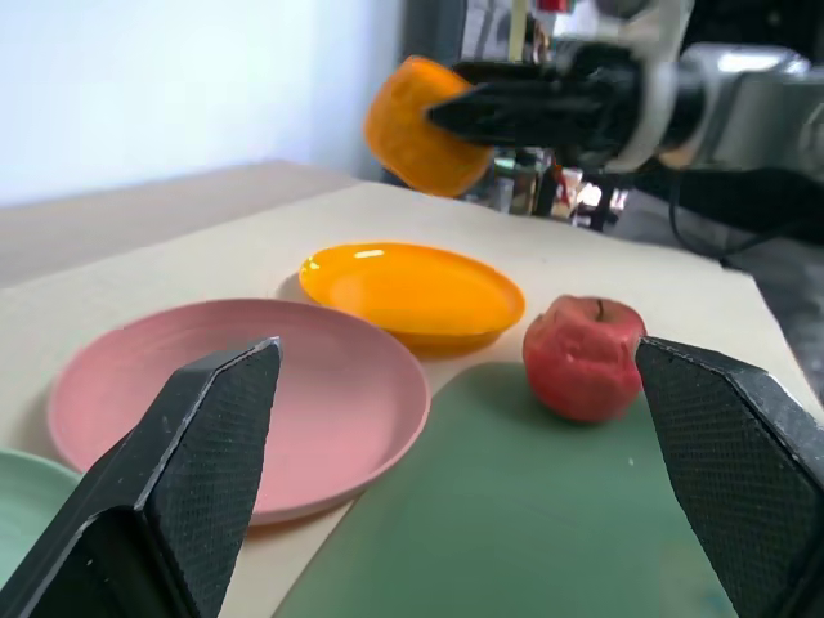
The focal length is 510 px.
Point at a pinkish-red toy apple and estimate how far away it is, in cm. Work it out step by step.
Position in the image: (580, 344)
Endpoints: (578, 421), (587, 298)
Apparent size = sqrt((587 - 578)^2 + (421 - 298)^2) = 123 px
Actual size: about 7.6 cm
Distance from the camera = focal length * actual size / apparent size = 510 * 7.6 / 123 = 31.5 cm
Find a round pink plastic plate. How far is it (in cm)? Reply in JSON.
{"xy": [350, 408], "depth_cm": 30.1}
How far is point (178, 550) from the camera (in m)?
0.061
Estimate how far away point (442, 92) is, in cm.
25.7
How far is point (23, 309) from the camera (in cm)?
36.8
